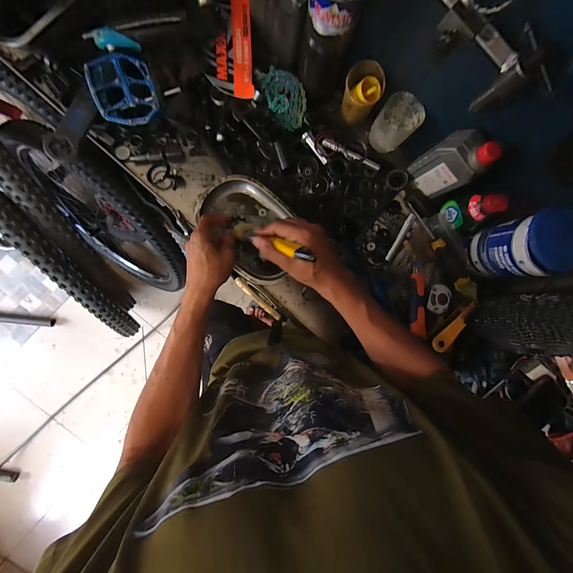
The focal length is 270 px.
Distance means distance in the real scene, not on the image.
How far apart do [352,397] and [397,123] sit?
528mm

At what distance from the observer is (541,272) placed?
16.49 inches

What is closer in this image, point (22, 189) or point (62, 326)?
point (22, 189)

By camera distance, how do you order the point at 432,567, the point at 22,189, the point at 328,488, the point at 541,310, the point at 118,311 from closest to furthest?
1. the point at 432,567
2. the point at 328,488
3. the point at 541,310
4. the point at 22,189
5. the point at 118,311

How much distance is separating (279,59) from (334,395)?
0.608 metres

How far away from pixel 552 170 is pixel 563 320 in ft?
0.731

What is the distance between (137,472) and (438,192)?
63.2cm

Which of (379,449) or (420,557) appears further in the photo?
(379,449)

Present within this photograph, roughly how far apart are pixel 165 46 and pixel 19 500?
75.35 inches

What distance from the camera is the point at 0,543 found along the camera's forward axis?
4.023ft

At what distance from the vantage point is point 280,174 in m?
0.549

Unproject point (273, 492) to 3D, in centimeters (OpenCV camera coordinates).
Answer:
(-1.0, 14.9, 19.7)

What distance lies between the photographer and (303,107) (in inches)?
20.81

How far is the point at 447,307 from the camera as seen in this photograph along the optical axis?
579 mm

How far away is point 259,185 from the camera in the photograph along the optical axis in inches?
20.37

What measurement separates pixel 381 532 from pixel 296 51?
0.641 metres

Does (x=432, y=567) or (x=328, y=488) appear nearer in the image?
(x=432, y=567)

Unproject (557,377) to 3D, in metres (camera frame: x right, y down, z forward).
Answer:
(0.534, 0.181, 0.539)

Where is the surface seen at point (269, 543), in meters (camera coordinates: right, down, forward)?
(-0.011, 0.158, 0.168)

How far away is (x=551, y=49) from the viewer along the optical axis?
305 millimetres

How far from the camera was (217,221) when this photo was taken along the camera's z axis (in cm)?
45.1

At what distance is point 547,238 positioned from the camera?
421 millimetres

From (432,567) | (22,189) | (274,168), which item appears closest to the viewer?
(432,567)
